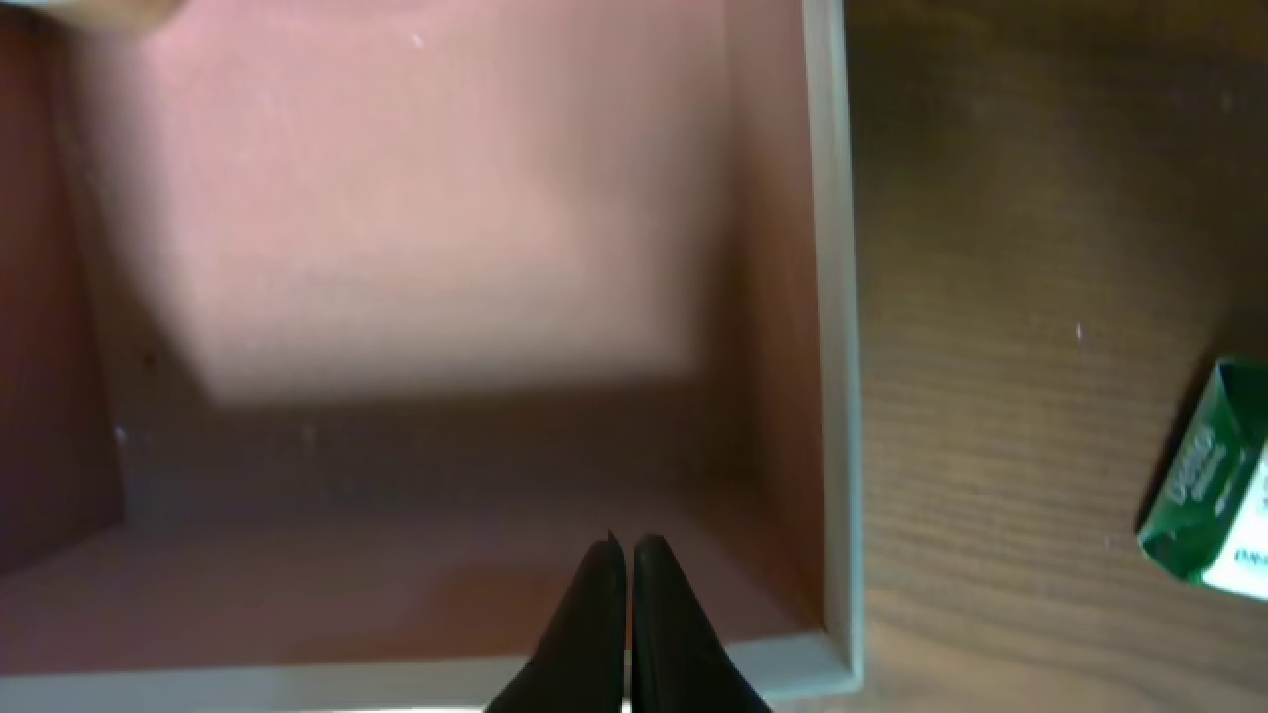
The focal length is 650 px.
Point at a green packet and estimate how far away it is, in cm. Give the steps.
Position in the image: (1211, 478)
Opposite edges: (1202, 391), (1202, 587)
Span in the image = 587 - 391 = 196 px
Physical span ≈ 5.1 cm
Depth = focal length * physical span / span in the image = 650 * 5.1 / 196 = 16.9 cm
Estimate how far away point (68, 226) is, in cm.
17.6
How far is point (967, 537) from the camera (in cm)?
17.9
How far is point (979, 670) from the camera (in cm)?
18.3
